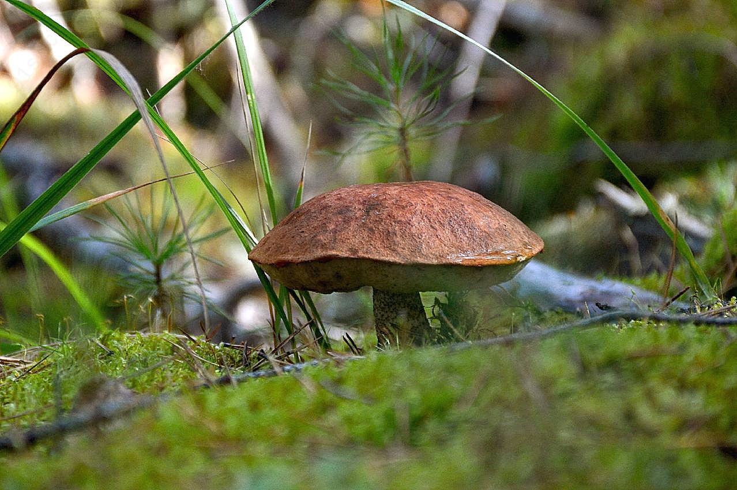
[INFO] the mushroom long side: 10.2 cm
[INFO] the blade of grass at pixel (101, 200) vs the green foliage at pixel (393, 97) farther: the green foliage
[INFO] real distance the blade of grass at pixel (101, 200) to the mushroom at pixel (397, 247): 11.3 cm
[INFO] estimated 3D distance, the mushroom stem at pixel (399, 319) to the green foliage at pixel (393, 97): 13.2 cm
